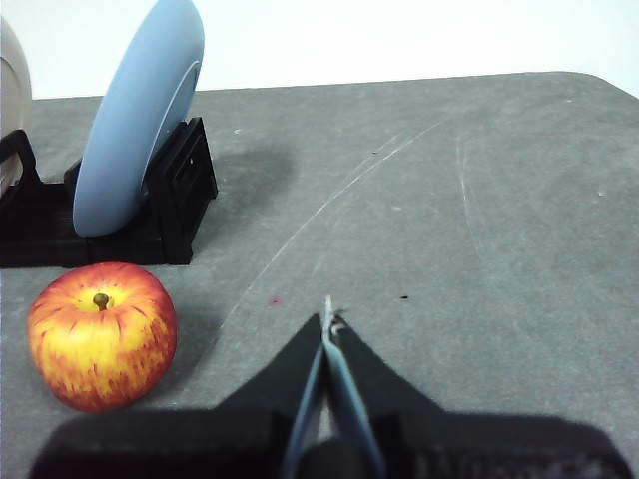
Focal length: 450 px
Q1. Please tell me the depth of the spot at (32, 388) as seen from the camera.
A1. 0.261 m

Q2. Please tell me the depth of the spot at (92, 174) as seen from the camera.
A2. 0.268 m

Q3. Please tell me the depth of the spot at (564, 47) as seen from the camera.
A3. 0.705 m

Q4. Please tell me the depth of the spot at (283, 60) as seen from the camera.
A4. 0.712 m

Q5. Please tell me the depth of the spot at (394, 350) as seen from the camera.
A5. 0.274 m

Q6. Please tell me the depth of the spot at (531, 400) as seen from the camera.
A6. 0.242 m

